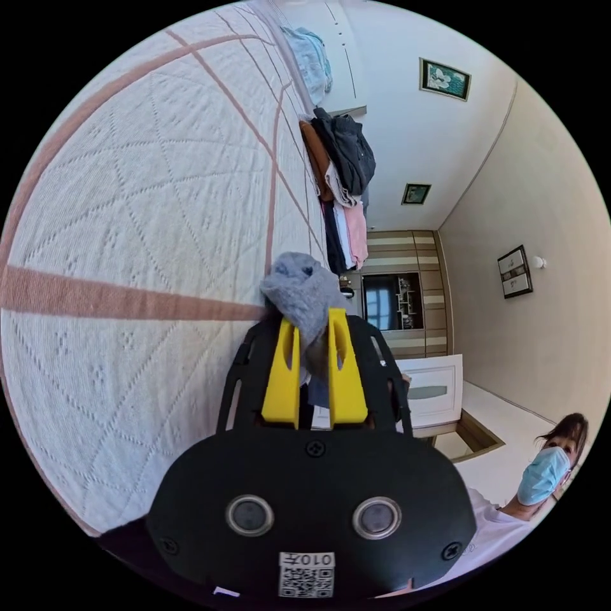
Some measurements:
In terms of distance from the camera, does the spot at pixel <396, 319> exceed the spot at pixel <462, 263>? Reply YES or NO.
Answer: YES
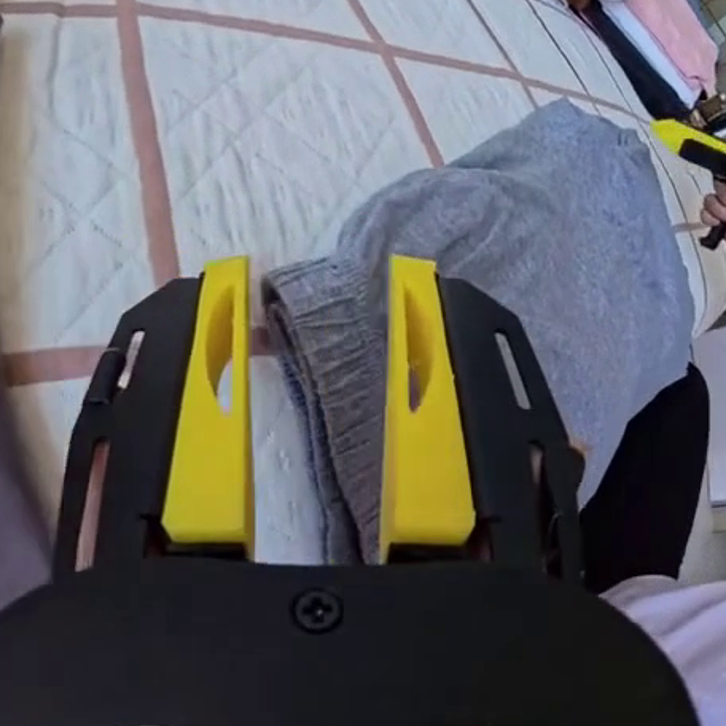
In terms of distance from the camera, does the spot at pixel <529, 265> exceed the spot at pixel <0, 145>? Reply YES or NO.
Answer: YES
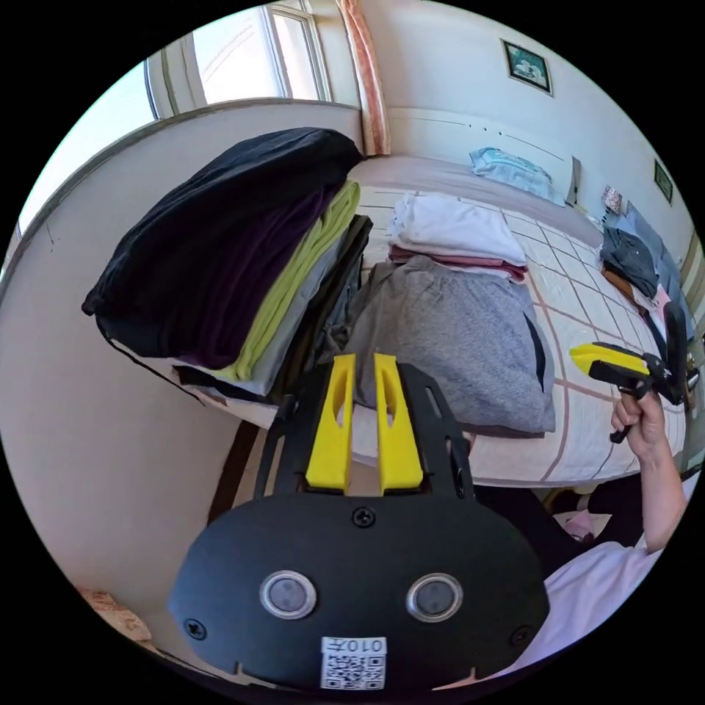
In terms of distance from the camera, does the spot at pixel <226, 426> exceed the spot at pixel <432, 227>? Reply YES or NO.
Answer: YES
